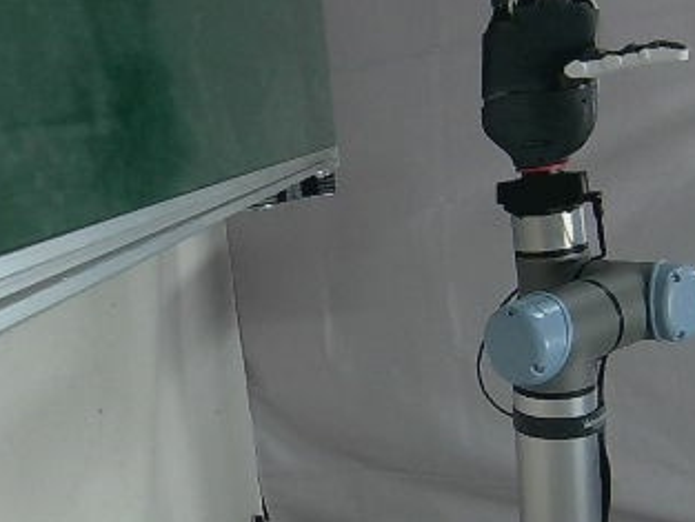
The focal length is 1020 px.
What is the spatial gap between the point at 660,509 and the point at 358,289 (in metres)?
0.51

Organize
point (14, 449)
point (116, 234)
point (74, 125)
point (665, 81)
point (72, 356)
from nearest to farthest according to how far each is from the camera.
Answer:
1. point (74, 125)
2. point (116, 234)
3. point (14, 449)
4. point (72, 356)
5. point (665, 81)

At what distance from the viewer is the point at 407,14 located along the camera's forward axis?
139.2cm

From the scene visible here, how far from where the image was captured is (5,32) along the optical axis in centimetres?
28.5

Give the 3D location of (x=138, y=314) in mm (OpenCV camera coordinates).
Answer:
(-210, 53, 1016)

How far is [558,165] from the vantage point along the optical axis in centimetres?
105.3

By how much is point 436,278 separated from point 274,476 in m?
0.38

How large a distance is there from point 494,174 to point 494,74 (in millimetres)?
374

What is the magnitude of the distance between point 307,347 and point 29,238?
119.6cm

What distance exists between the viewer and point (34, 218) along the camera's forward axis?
29.1 centimetres

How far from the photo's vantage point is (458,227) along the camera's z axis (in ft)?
4.67

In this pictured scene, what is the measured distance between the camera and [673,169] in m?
1.38

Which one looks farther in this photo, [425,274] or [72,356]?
[425,274]

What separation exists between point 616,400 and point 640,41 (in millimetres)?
471

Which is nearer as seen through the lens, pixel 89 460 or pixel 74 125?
pixel 74 125

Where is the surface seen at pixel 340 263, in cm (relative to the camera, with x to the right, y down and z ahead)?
(-1.0, 0.4, 144.8)

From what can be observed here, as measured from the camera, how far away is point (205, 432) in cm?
123.3

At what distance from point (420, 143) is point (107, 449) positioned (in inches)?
27.26

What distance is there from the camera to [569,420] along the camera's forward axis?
0.95 meters

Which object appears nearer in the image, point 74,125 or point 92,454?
point 74,125

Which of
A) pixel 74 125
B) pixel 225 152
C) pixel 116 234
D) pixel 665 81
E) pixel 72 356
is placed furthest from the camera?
pixel 665 81

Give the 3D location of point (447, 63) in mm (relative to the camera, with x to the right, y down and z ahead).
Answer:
(130, -260, 1397)

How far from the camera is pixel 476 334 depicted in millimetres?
1444
